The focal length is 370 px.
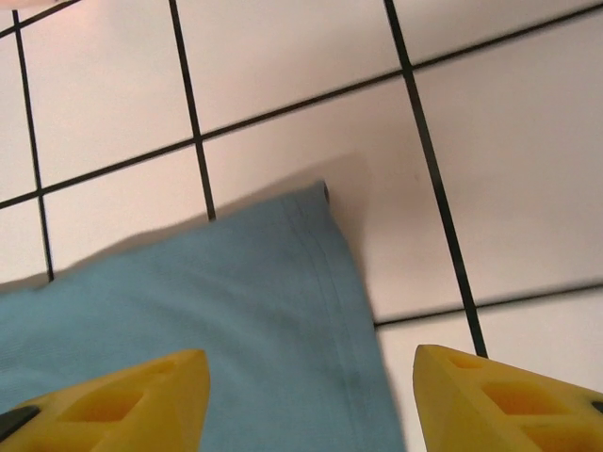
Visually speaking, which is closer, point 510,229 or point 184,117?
point 510,229

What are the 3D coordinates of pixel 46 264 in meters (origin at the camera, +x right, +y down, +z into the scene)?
(-0.138, 0.018, 0.199)

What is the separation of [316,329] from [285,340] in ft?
0.049

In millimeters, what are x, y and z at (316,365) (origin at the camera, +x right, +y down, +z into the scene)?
(6, 58, 158)

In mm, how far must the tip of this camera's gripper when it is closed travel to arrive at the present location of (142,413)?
43

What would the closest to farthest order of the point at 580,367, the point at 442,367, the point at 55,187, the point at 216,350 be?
1. the point at 442,367
2. the point at 580,367
3. the point at 216,350
4. the point at 55,187

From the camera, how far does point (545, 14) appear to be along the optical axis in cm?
14.2

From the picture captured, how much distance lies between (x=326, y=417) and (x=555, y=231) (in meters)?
0.116

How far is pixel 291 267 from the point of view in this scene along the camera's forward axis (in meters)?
0.163

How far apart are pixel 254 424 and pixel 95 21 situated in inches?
8.73

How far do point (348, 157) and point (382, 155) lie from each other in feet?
0.048

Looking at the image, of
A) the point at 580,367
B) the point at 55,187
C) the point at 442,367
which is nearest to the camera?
the point at 442,367

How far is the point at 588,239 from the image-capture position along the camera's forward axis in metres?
0.135

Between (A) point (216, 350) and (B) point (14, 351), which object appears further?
(B) point (14, 351)

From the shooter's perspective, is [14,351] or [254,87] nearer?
[254,87]

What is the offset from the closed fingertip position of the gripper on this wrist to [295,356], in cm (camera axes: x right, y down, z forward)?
(-0.5, 2.0, 6.7)

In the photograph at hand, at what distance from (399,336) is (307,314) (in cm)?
3.9

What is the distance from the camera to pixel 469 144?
147 millimetres

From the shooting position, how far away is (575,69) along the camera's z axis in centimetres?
13.9

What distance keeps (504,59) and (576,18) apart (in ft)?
0.090

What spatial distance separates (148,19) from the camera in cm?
19.1

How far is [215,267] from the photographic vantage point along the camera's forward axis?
173 millimetres

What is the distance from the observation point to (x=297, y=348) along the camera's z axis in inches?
6.32

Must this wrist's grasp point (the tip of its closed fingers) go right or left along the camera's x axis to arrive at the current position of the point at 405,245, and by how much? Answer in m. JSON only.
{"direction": "right", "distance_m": 0.040}

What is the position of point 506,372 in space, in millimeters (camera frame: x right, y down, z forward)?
(40, 28, 73)

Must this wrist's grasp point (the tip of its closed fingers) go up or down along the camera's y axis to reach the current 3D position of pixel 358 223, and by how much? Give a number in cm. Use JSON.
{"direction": "up", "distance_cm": 3.7}

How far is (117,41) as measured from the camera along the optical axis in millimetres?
195
